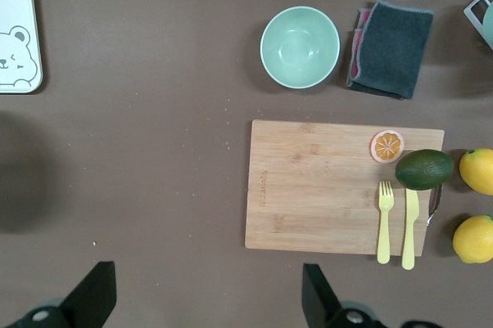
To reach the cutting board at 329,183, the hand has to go right.
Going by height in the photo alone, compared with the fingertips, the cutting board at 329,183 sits higher.
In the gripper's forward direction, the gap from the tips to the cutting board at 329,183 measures 39 cm.
